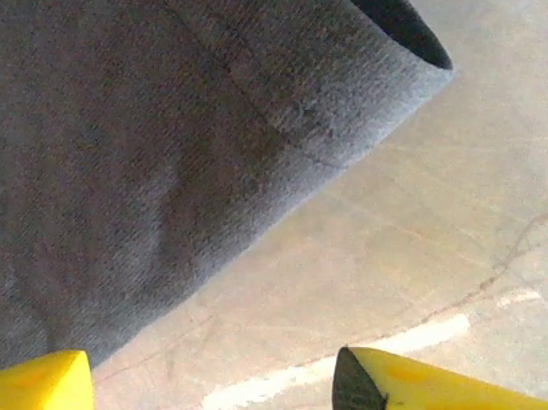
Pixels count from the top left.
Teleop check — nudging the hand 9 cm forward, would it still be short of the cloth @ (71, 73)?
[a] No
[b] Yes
[a] No
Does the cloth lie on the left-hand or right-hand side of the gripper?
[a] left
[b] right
[a] left
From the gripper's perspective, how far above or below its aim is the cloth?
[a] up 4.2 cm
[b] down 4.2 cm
[a] up 4.2 cm
